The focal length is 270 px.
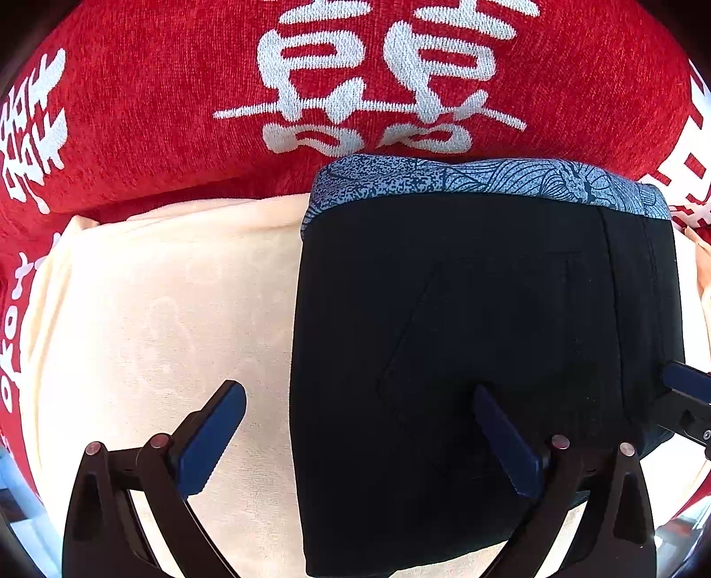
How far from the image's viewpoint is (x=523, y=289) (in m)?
0.13

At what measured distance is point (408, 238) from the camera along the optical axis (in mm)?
148

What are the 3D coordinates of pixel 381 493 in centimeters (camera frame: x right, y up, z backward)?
(1.2, -9.9, -11.6)

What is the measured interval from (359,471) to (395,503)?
0.090 feet

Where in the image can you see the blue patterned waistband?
(489,178)

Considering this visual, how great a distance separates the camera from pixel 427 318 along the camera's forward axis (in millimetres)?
137

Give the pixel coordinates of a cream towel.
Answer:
(156,311)

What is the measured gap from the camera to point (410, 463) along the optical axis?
119 mm

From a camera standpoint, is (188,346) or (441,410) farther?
(188,346)

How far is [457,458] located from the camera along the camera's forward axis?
11.6 cm

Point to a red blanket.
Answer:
[156,111]

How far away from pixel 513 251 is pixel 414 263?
0.201 ft

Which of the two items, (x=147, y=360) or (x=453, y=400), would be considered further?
(x=147, y=360)

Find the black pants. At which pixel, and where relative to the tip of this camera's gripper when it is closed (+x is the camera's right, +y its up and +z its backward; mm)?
(489,289), offset (71, 41, -6)

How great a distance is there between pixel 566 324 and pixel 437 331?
0.08 meters

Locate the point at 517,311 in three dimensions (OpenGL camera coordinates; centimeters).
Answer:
(8.7, -0.6, -13.1)

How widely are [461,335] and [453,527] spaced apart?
0.350ft

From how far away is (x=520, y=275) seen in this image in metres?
0.14

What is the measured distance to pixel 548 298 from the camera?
5.15 inches

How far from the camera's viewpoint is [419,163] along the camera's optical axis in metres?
0.16
